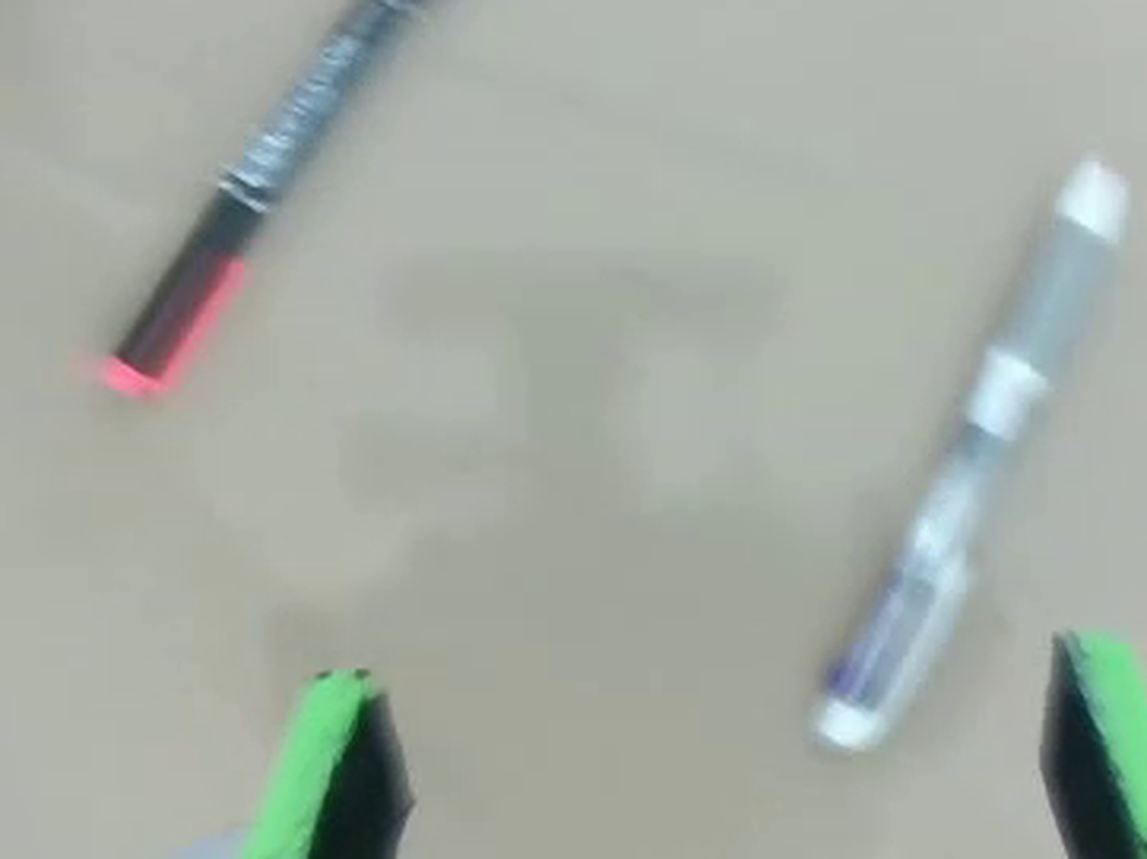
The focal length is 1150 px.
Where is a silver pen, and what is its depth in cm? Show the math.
Location: (872, 683)
Endpoints: (844, 748), (1118, 177)
Span in pixels = sqrt((1118 - 844)^2 + (748 - 177)^2) = 633 px
Physical span: about 14.6 cm
Depth = focal length * physical span / span in pixels = 1150 * 14.6 / 633 = 26.5 cm
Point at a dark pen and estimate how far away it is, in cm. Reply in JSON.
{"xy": [204, 277], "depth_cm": 22.1}
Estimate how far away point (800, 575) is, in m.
0.248
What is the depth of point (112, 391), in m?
0.226
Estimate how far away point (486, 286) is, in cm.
23.7
